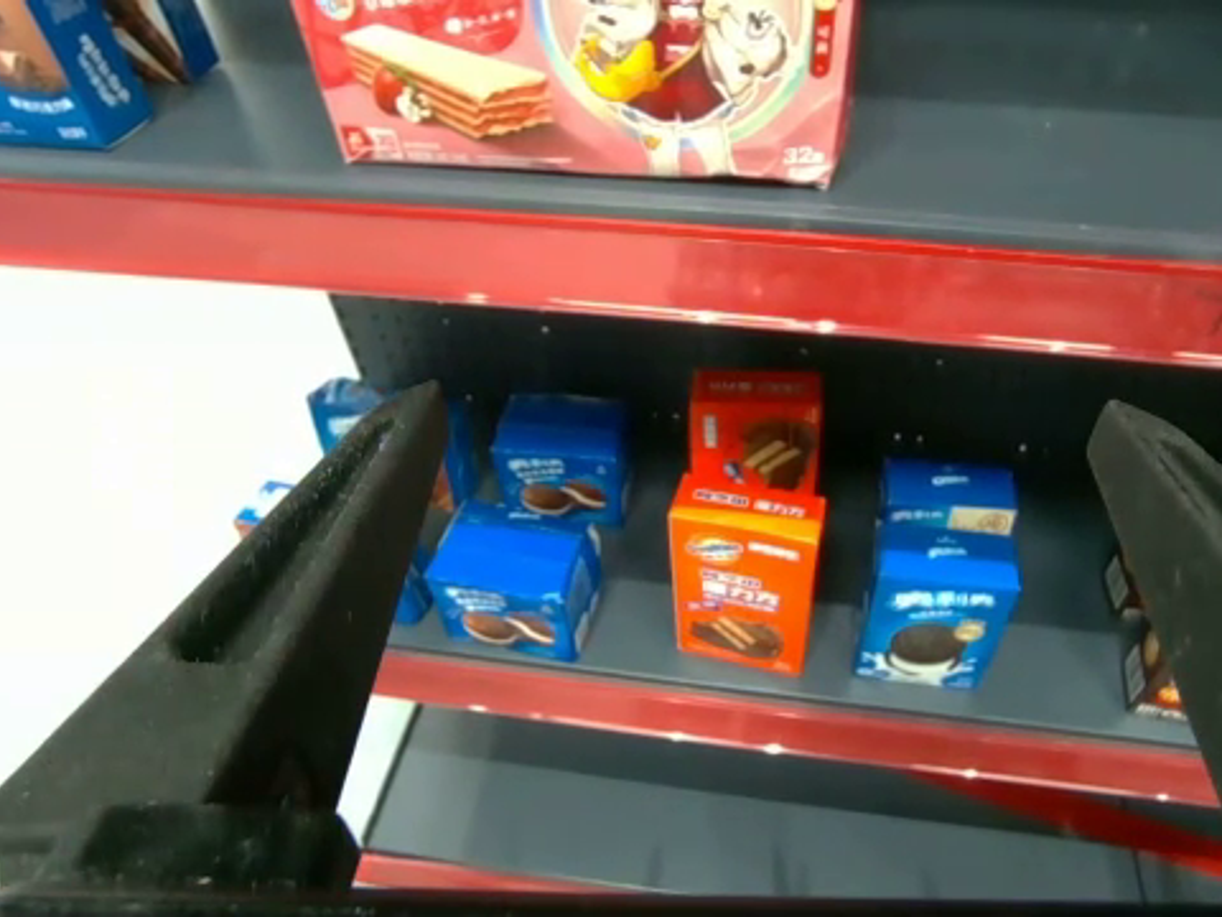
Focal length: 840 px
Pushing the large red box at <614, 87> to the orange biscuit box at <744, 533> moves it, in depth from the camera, farther
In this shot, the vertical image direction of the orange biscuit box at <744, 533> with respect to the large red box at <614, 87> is down.
